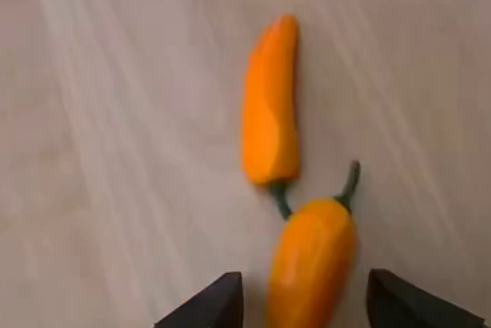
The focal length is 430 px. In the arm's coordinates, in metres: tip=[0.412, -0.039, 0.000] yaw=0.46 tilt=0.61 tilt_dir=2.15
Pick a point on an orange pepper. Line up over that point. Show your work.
Orange pepper: at (270, 131)
Where the gripper would land: (311, 297)
Error right in the picture ~ -0.010 m
Error up in the picture ~ 0.042 m
Picture right, in the arm's axes = (cos(yaw), sin(yaw)) = (cos(0.46), sin(0.46)) = (0.896, 0.444)
Picture up, in the arm's axes = (-sin(yaw), cos(yaw)) = (-0.444, 0.896)
Move = error right * picture right + error up * picture up = -0.010 * (0.896, 0.444) + 0.042 * (-0.444, 0.896) = (-0.028, 0.033) m
Goal = tip + move = (0.412, -0.039) + (-0.028, 0.033) = (0.384, -0.006) m
Length of the move = sqrt((-0.028)**2 + 0.033**2) = 0.043 m
Lined up before the move (within 0.02 m)? 0.043 >= 0.02, so no
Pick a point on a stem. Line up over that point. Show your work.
Stem: at (348, 192)
Where the gripper would land: (311, 297)
Error right in the picture ~ 0.011 m
Error up in the picture ~ 0.027 m
Picture right, in the arm's axes = (cos(yaw), sin(yaw)) = (cos(0.46), sin(0.46)) = (0.896, 0.444)
Picture up, in the arm's axes = (-sin(yaw), cos(yaw)) = (-0.444, 0.896)
Move = error right * picture right + error up * picture up = 0.011 * (0.896, 0.444) + 0.027 * (-0.444, 0.896) = (-0.002, 0.029) m
Goal = tip + move = (0.412, -0.039) + (-0.002, 0.029) = (0.410, -0.010) m
Length of the move = sqrt((-0.002)**2 + 0.029**2) = 0.029 m
Lined up before the move (within 0.02 m)? 0.029 >= 0.02, so no
